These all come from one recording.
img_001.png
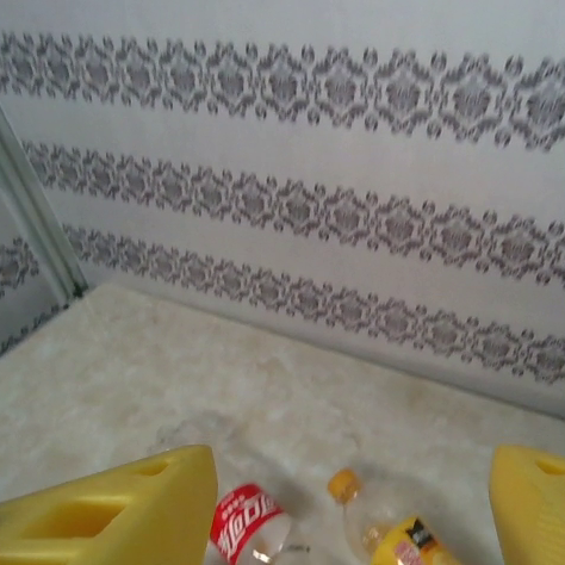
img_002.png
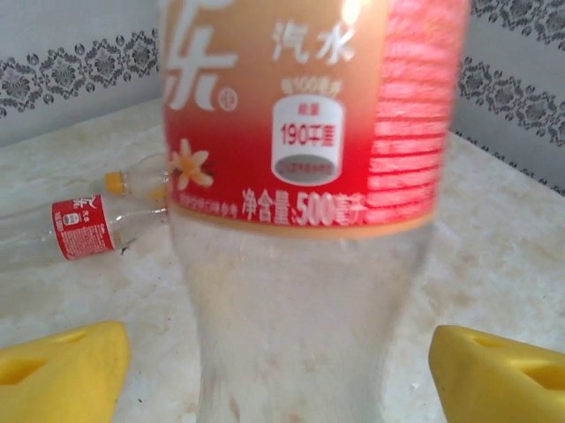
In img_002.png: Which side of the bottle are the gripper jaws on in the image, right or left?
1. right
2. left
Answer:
1.
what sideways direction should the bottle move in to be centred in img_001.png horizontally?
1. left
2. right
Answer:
1.
